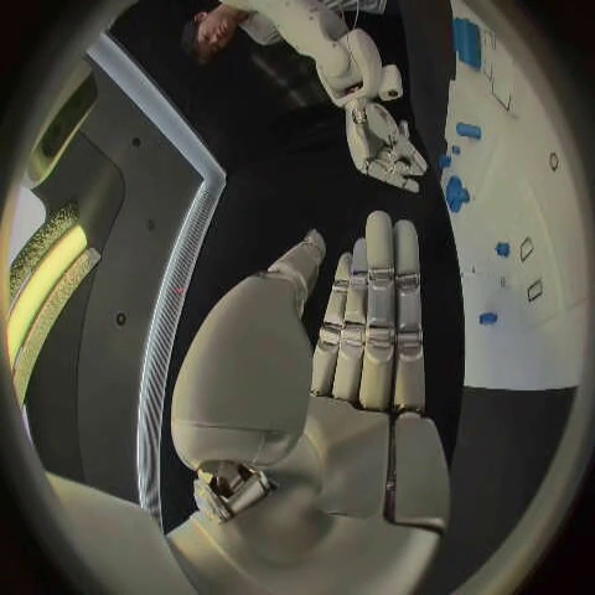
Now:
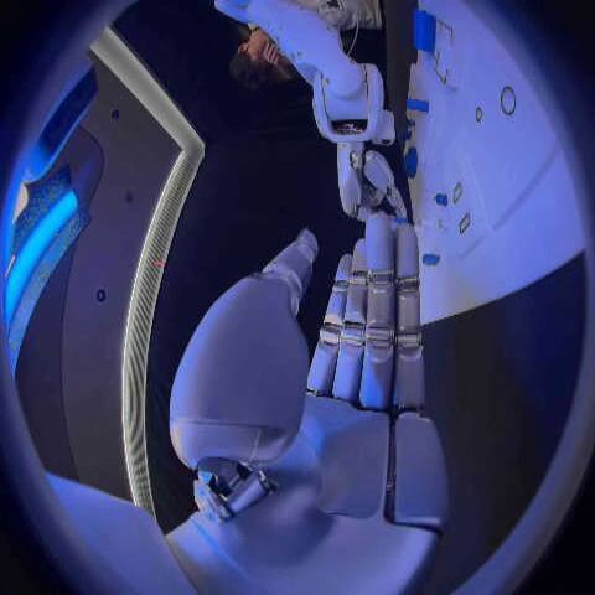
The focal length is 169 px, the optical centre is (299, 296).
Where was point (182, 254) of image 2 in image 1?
[204, 284]
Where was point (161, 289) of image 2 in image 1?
[182, 319]
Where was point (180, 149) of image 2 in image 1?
[201, 178]
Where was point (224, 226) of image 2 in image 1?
[247, 258]
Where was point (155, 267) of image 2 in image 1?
[176, 295]
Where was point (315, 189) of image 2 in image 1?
[342, 220]
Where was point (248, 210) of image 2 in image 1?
[272, 242]
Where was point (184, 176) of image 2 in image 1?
[205, 205]
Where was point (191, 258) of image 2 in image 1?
[213, 289]
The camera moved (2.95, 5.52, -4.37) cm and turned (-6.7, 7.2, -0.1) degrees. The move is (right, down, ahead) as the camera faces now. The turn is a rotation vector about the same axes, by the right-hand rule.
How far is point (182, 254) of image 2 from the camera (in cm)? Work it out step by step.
Same point in image 1: (204, 284)
Lens distortion: too large to triangulate
Estimated depth ≈ 113.9 cm
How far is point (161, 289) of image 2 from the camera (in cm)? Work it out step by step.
Same point in image 1: (182, 319)
Lens distortion: too large to triangulate
Estimated depth ≈ 121.1 cm
